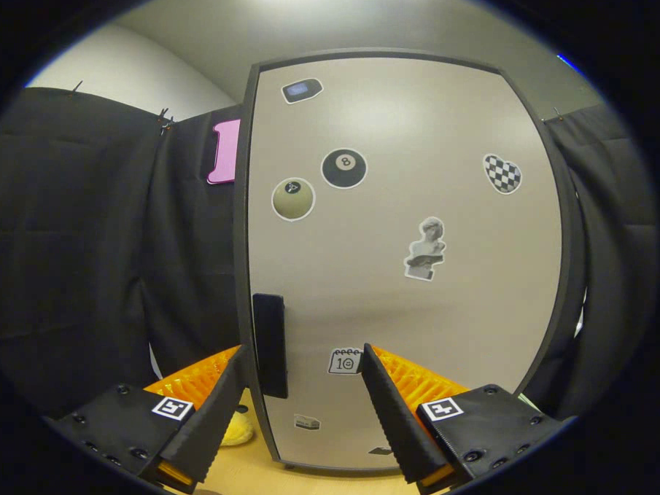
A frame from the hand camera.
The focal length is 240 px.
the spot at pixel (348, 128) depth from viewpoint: 8.4in.
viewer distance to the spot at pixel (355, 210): 8.5in.
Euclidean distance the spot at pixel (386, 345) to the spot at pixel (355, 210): 6.2in.
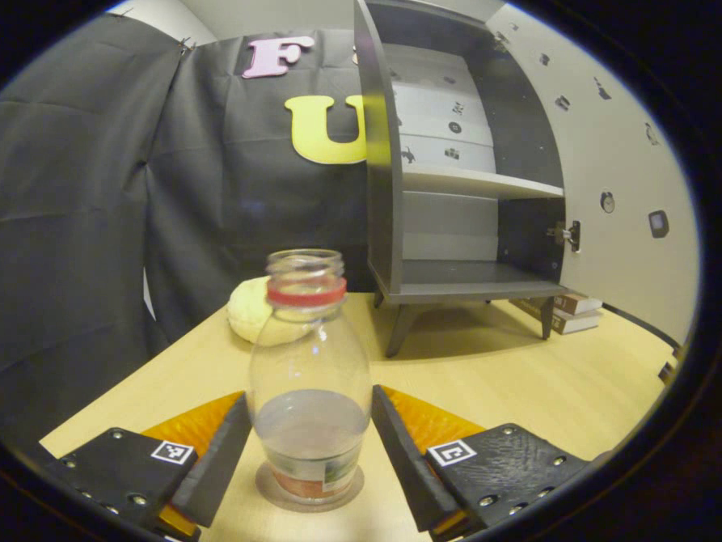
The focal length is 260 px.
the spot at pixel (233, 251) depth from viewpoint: 30.3in.
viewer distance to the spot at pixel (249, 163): 28.0in.
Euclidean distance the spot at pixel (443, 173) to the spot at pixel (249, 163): 24.8in.
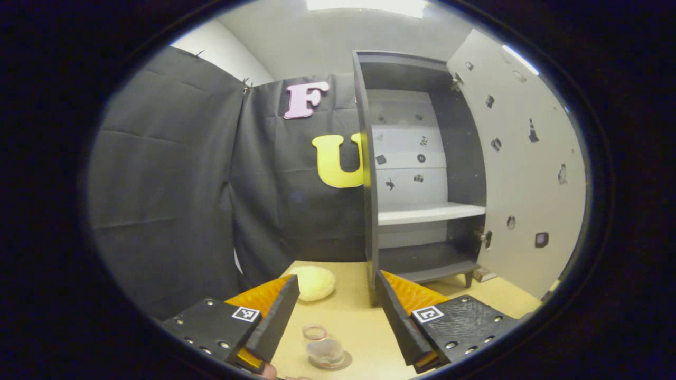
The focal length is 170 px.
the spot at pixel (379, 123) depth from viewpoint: 27.4in.
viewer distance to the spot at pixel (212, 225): 27.3in.
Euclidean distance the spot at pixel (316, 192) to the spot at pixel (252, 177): 15.3in.
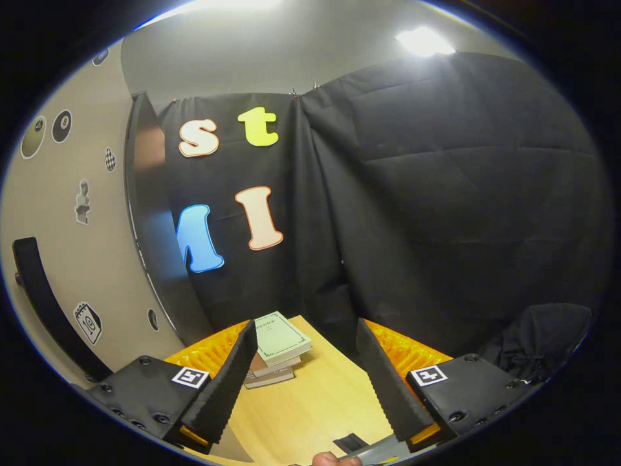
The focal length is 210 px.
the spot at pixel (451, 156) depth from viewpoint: 21.0in.
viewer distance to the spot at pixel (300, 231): 37.7in.
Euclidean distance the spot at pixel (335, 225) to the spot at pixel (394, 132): 20.7in.
